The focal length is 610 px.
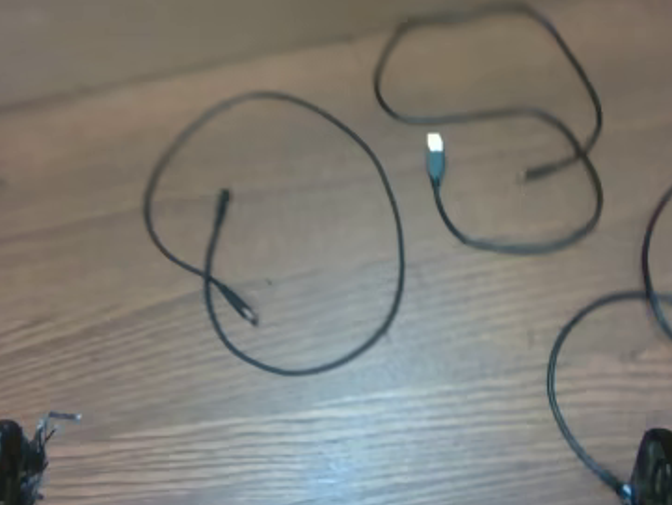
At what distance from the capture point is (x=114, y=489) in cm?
50.9

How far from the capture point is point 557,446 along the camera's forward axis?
474 millimetres

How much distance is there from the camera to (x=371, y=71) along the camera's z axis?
62.5cm

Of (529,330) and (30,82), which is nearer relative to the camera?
(529,330)

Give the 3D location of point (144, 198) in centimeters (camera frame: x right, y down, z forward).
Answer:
(-19.3, -5.5, 60.8)

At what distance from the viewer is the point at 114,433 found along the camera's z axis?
1.724 feet

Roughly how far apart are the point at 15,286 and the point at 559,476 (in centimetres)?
51.9

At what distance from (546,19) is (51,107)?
0.55 metres

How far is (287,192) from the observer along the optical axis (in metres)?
0.59

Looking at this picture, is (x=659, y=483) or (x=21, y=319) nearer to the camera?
(x=659, y=483)

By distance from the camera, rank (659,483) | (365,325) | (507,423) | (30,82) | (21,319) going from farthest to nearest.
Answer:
(30,82) > (21,319) > (365,325) > (507,423) > (659,483)

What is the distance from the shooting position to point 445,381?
1.650 ft

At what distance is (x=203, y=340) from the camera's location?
1.786ft

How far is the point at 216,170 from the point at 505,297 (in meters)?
0.30

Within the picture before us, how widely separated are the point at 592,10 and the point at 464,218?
0.28 m

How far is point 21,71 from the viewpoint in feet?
2.08

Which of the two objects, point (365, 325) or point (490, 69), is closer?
point (365, 325)

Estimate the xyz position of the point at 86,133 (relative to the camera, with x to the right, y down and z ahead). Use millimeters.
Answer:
(-268, -128, 648)

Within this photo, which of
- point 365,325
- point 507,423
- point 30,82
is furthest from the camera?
point 30,82

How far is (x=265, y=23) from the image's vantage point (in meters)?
0.62

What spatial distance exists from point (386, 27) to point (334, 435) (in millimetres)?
421

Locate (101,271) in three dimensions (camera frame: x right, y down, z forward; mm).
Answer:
(-226, 18, 584)

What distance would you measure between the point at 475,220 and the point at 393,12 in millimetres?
244
